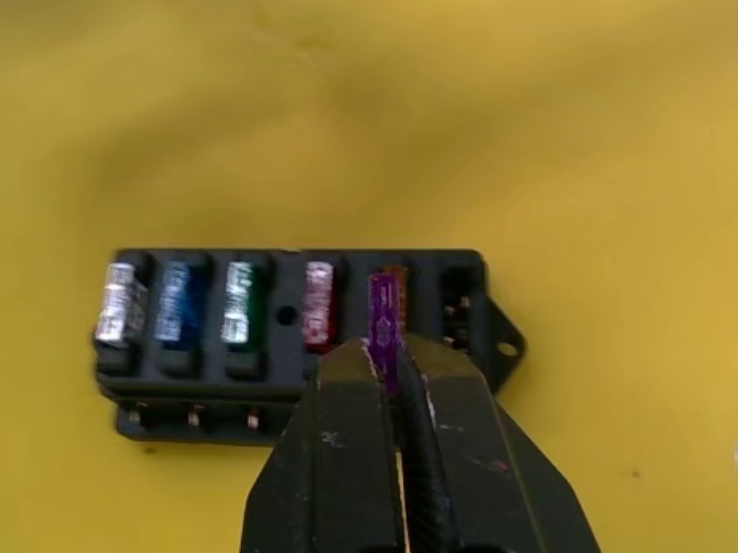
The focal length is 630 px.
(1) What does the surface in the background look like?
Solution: A plain yellow surface
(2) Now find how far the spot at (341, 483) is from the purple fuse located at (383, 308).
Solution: roughly 4.8cm
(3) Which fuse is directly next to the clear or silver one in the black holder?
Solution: The blue fuse is directly next to the clear or silver one.
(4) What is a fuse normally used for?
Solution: A fuse protects an electrical circuit by breaking it when too much current flows.
